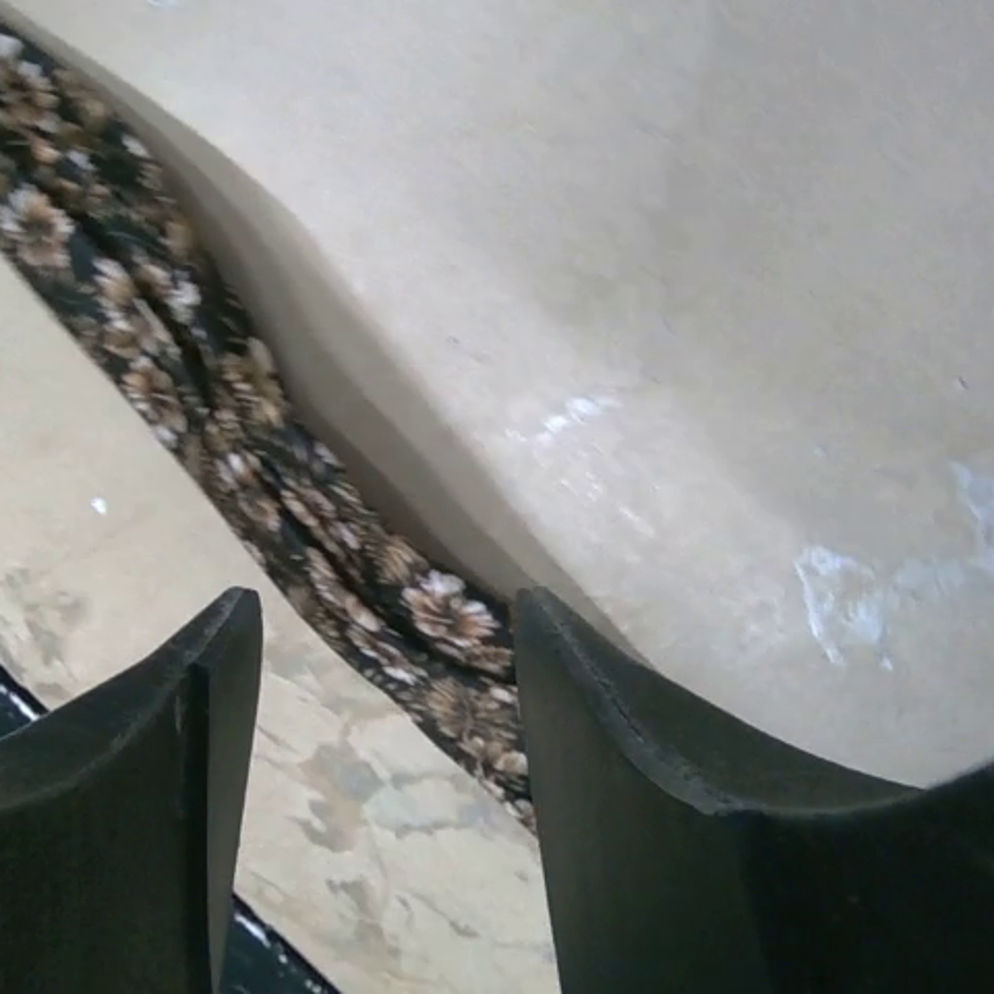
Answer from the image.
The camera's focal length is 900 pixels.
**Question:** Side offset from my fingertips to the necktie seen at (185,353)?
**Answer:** Left by 6 cm.

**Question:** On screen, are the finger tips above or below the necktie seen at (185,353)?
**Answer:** Below.

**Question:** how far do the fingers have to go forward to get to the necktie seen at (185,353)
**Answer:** 11 cm.

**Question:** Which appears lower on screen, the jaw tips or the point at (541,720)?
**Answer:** The point at (541,720).

